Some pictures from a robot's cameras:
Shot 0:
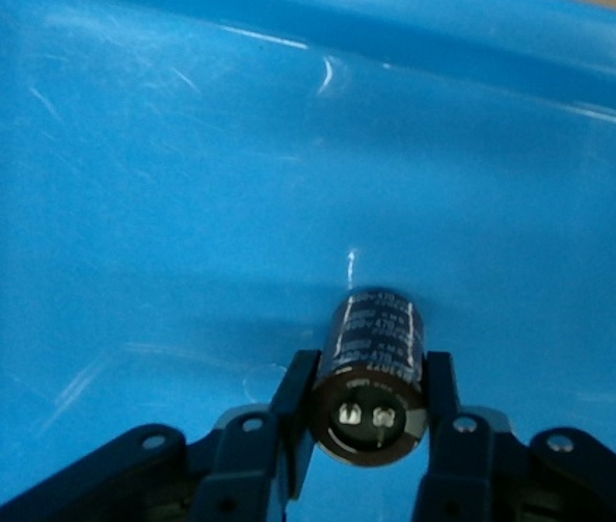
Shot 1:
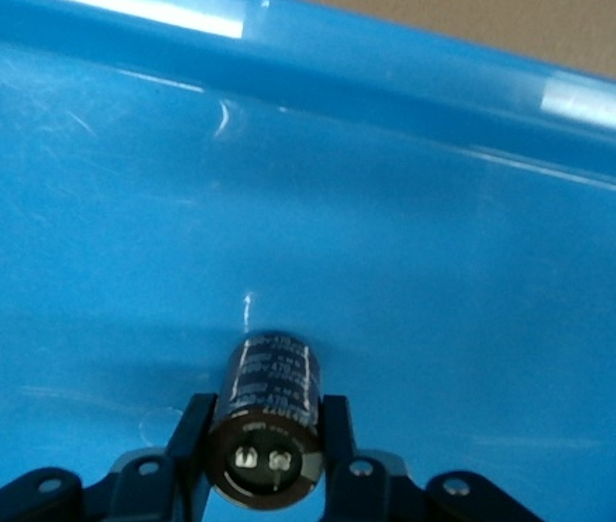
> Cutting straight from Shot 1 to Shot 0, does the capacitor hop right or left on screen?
Right
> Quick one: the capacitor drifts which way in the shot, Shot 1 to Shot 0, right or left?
Right
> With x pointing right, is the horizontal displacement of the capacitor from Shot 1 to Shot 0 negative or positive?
Positive
